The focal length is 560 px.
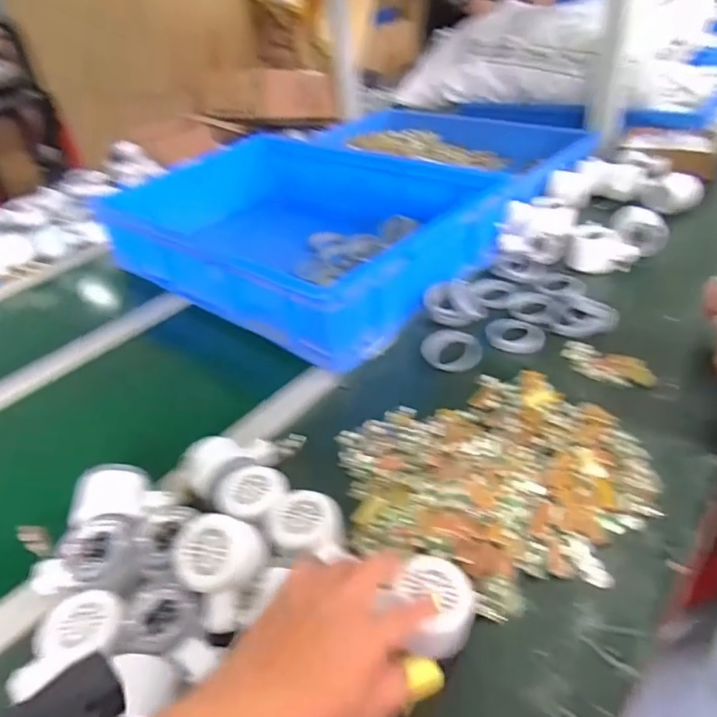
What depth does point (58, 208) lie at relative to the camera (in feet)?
3.77

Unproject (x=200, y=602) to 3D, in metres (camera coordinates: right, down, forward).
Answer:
(-0.121, 0.188, 0.428)

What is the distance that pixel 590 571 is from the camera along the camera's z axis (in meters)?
0.45

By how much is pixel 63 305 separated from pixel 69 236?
0.439 ft

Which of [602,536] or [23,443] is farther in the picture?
[23,443]

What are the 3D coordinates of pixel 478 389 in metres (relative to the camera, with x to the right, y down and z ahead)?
(0.136, 0.036, 0.631)

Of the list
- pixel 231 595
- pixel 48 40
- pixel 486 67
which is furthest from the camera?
pixel 48 40

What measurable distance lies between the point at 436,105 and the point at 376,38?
1.04m

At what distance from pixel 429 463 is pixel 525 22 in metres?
1.12

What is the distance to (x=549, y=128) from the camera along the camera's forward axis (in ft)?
3.75

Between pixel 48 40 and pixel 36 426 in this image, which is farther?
pixel 48 40

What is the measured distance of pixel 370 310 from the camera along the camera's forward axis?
27.05 inches

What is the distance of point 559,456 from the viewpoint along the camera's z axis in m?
0.53

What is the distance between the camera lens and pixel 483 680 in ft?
1.36

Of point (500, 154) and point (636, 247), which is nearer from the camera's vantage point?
point (636, 247)

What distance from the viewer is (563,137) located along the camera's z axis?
3.687 feet

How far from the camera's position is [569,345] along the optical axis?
0.69m

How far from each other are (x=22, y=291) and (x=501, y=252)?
33.38 inches

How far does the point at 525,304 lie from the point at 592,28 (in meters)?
0.74

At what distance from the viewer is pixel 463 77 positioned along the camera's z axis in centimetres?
129.6

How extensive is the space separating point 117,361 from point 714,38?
4.816 feet

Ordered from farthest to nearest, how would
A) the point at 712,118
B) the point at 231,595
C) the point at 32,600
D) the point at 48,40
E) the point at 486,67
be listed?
the point at 48,40 > the point at 486,67 > the point at 712,118 > the point at 32,600 > the point at 231,595

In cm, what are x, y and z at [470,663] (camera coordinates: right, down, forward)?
(8.5, 23.2, 42.4)
